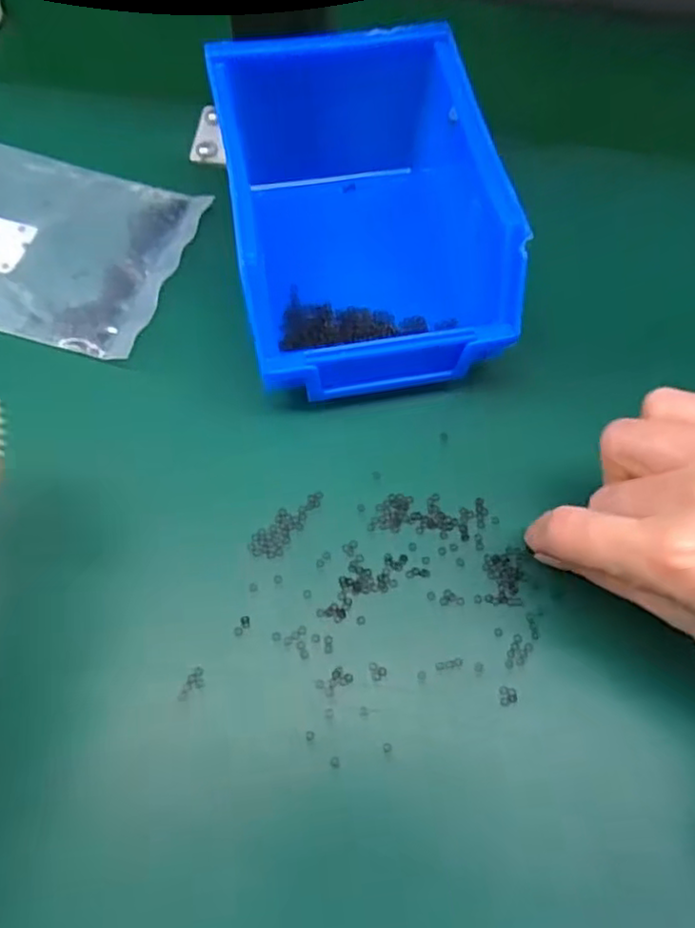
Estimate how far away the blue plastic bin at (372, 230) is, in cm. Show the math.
Endpoints: (352, 31), (409, 387)
Physical size ≈ 15.5 cm
Apparent size = √((409 - 352)² + (387 - 31)²) = 361 px
Focal length ≈ 680 px
Distance from the camera = focal length × physical size / apparent size = 680 × 15.5 / 361 = 29.2 cm
